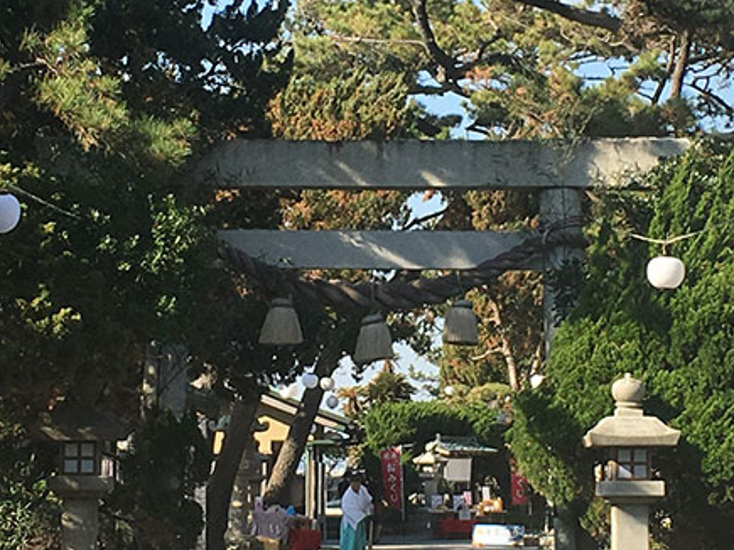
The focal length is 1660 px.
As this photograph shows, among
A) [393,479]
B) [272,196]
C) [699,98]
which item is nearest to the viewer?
[272,196]

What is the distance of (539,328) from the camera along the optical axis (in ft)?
113

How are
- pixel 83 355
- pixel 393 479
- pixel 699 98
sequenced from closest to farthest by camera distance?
pixel 83 355, pixel 699 98, pixel 393 479

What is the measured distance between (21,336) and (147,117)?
2651mm

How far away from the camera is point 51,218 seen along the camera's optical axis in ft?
41.6

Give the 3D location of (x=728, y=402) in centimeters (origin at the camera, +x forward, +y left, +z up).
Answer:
(1301, -283, -100)

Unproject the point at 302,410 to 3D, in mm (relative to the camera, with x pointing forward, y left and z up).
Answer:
(32118, 1235, -2618)

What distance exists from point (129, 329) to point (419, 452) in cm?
3311

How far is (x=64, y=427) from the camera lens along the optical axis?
42.2ft

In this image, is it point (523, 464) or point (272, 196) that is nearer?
point (523, 464)

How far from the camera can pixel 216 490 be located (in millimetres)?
28670

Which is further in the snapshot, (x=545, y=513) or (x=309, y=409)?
(x=309, y=409)

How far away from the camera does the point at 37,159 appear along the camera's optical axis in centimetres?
1447

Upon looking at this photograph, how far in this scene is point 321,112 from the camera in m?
25.9

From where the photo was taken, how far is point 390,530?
143 feet

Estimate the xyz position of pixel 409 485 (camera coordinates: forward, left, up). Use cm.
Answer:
(4907, -125, -619)

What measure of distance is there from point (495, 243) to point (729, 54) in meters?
7.20

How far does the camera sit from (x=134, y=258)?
42.6 ft

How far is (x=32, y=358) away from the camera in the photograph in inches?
476

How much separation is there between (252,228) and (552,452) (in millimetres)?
5027

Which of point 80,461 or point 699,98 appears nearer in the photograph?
point 80,461

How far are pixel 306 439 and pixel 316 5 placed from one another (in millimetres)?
9037

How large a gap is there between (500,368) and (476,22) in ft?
66.3
